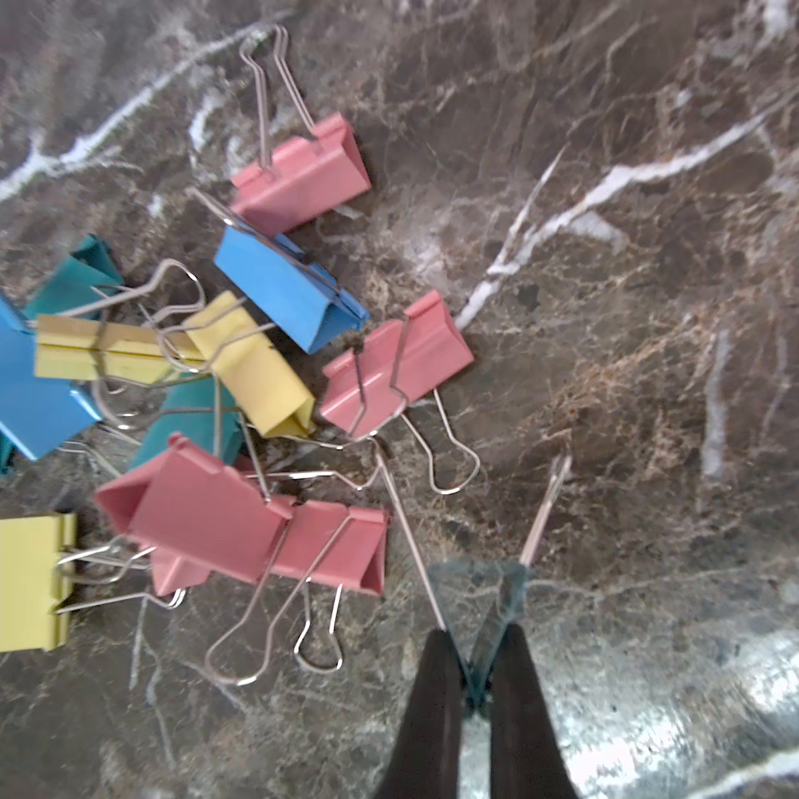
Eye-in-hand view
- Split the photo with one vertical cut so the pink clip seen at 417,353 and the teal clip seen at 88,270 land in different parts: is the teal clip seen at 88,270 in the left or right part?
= left
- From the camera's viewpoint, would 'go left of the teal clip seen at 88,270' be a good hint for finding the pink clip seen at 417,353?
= no
